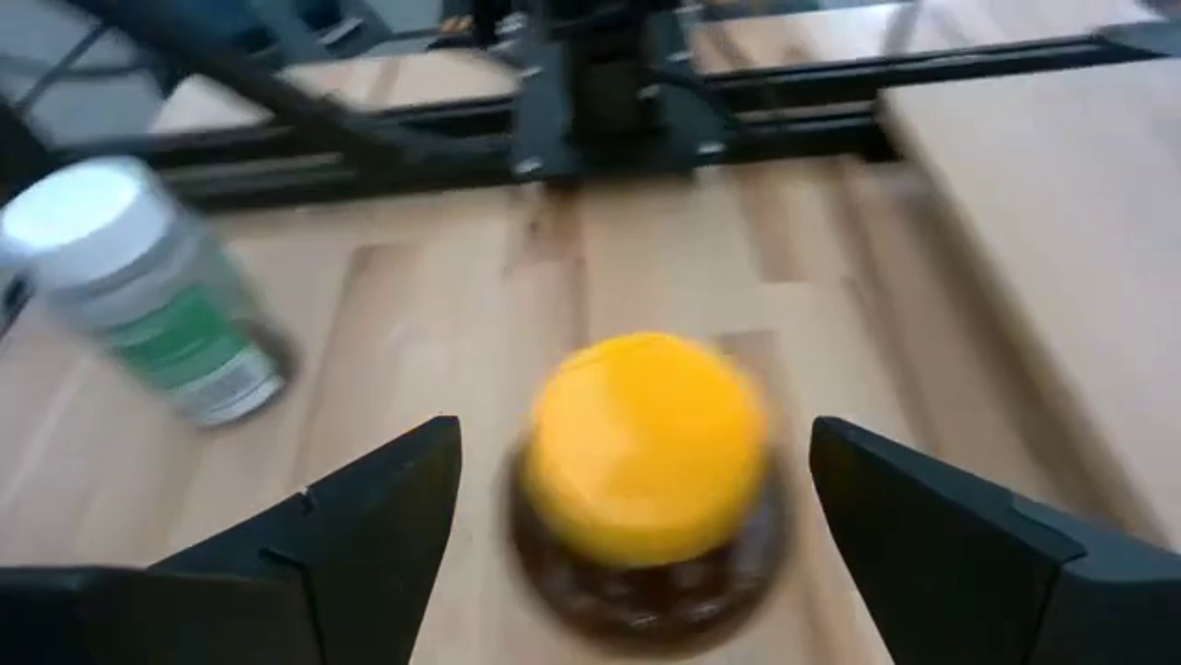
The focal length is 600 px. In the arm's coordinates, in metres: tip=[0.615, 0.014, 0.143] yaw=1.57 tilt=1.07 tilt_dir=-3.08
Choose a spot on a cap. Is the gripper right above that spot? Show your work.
Cap: pixel (83, 222)
Going straight down, the gripper lands at: (651, 641)
Offset right in the image ≈ -0.194 m
Offset up in the image ≈ 0.110 m
Image right, in the arm's axes = (cos(yaw), sin(yaw)) = (cos(1.57), sin(1.57)) = (0.001, 1.000)
Image up, in the arm's axes = (-sin(yaw), cos(yaw)) = (-1.000, 0.001)
Move = offset right * image right + offset up * image up = -0.194 * (0.001, 1.000) + 0.110 * (-1.000, 0.001) = (-0.110, -0.194) m
Goal = tip + move = (0.615, 0.014) + (-0.110, -0.194) = (0.505, -0.180) m
Distance to move = sqrt((-0.110)^2 + (-0.194)^2) = 0.223 m
Lined up (within 0.02 m)? 0.223 >= 0.02, so no
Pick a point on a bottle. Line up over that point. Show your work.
Bottle: pixel (130, 266)
Going straight down, the gripper lands at: (651, 641)
Offset right in the image ≈ -0.185 m
Offset up in the image ≈ 0.104 m
Image right, in the arm's axes = (cos(yaw), sin(yaw)) = (cos(1.57), sin(1.57)) = (0.001, 1.000)
Image up, in the arm's axes = (-sin(yaw), cos(yaw)) = (-1.000, 0.001)
Move = offset right * image right + offset up * image up = -0.185 * (0.001, 1.000) + 0.104 * (-1.000, 0.001) = (-0.104, -0.185) m
Goal = tip + move = (0.615, 0.014) + (-0.104, -0.185) = (0.511, -0.171) m
Distance to move = sqrt((-0.104)^2 + (-0.185)^2) = 0.212 m
Lined up before the move (within 0.02 m)? 0.212 >= 0.02, so no
